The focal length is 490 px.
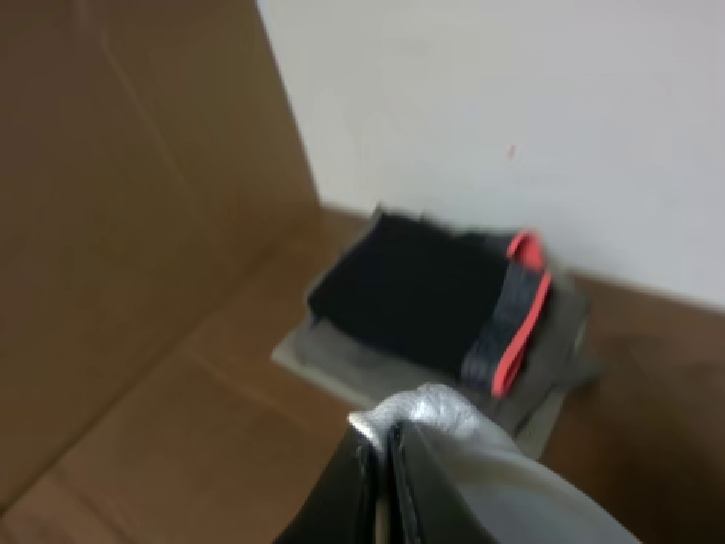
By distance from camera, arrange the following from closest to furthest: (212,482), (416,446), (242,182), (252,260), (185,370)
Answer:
(416,446) → (212,482) → (185,370) → (242,182) → (252,260)

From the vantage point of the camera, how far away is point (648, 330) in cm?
56.3

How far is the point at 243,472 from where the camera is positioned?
545 mm

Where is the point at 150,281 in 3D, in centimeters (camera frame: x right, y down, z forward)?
(-27.3, 1.3, 64.5)

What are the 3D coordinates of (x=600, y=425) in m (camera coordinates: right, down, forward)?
(0.247, 0.159, 0.495)

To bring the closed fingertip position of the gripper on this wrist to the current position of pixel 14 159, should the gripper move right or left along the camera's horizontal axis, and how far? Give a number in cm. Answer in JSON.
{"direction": "left", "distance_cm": 33.9}

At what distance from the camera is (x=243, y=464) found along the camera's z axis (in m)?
0.553

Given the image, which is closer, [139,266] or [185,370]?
[139,266]

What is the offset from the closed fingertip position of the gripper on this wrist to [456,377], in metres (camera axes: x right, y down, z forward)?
(0.090, 0.070, 0.388)

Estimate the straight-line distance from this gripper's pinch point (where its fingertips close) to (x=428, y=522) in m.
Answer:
0.038

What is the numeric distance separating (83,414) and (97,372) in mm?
55

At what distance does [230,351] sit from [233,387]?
62 mm

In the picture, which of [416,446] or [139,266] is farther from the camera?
[139,266]

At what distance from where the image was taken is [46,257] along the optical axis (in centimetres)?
53.4

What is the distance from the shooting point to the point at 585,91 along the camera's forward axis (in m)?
0.489

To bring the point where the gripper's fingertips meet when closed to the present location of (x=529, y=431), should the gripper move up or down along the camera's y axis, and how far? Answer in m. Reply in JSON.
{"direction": "down", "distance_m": 0.129}

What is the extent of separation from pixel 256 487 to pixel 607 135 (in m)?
0.530

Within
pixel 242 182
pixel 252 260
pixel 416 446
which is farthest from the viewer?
pixel 252 260

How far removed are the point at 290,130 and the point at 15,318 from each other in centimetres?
44.3

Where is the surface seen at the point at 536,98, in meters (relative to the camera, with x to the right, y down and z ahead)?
(0.190, -0.188, 0.525)

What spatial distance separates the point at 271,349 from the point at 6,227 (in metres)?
0.320

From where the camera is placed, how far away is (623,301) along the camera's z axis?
0.598 metres

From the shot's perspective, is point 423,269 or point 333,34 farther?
point 333,34

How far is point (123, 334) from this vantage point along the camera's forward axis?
24.96 inches

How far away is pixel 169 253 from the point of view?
0.658m

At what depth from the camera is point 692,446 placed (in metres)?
0.460

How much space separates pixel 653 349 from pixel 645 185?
0.187 meters
